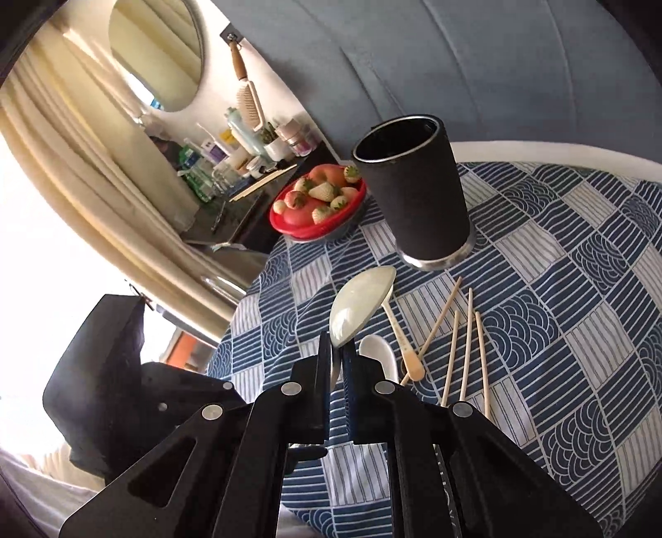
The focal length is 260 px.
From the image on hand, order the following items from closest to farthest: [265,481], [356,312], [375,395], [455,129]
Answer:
[265,481], [375,395], [356,312], [455,129]

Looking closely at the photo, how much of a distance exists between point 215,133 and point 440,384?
0.945 metres

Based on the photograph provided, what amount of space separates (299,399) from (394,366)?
196 mm

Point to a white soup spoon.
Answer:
[379,352]

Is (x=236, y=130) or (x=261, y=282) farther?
(x=236, y=130)

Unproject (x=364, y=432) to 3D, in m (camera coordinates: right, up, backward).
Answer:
(0.011, -0.049, -0.068)

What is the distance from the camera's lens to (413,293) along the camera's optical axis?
0.990 ft

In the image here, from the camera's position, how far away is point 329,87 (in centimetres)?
44.2

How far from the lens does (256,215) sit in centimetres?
53.2

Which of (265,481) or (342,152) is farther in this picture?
(342,152)

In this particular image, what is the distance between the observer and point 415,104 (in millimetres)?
390

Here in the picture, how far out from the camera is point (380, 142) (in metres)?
0.271

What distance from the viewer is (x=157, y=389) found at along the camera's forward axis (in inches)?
5.34

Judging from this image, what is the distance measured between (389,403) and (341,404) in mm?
218

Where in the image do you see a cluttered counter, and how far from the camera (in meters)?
(232, 166), 0.720 meters

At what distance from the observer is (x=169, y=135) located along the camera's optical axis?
82.2 cm

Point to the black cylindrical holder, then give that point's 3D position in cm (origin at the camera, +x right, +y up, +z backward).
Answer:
(414,186), at (7.9, 8.4, -22.2)

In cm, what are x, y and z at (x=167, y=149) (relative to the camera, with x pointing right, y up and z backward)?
(-69.8, 54.1, -83.0)

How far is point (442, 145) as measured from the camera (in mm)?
201

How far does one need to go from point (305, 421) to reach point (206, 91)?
2.831ft
